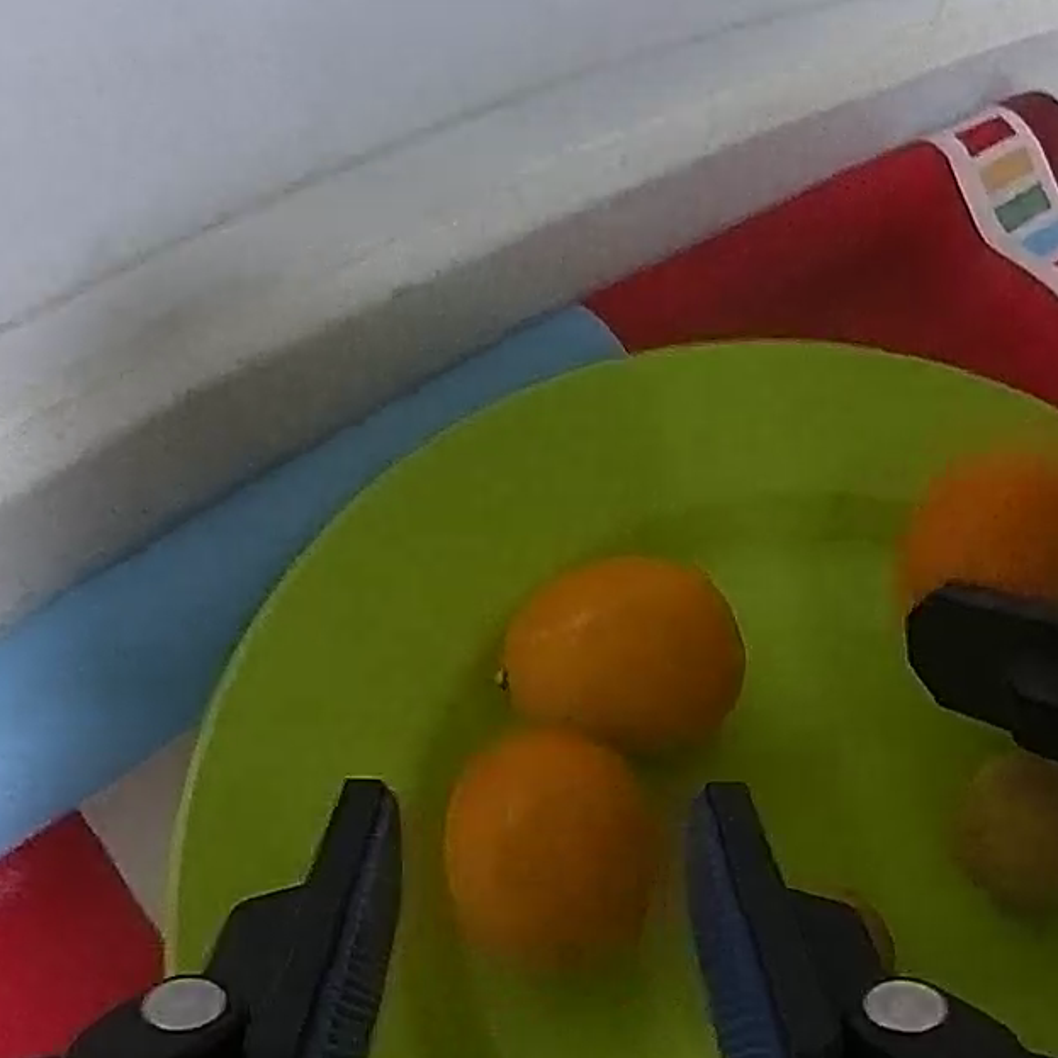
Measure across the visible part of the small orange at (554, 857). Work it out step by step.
Real size ≈ 3.4 cm
Edges: (554, 727), (554, 970)
Size in pixels = 970 - 727 = 243 px
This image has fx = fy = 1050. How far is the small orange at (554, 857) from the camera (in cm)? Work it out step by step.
Distance from the camera = focal length * real size / size in pixels = 1050 * 3.4 / 243 = 14.7 cm
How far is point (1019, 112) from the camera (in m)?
0.278
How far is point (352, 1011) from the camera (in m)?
0.083
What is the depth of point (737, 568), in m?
0.193
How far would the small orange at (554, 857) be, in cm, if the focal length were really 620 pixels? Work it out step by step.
Distance from the camera = focal length * real size / size in pixels = 620 * 3.4 / 243 = 8.7 cm
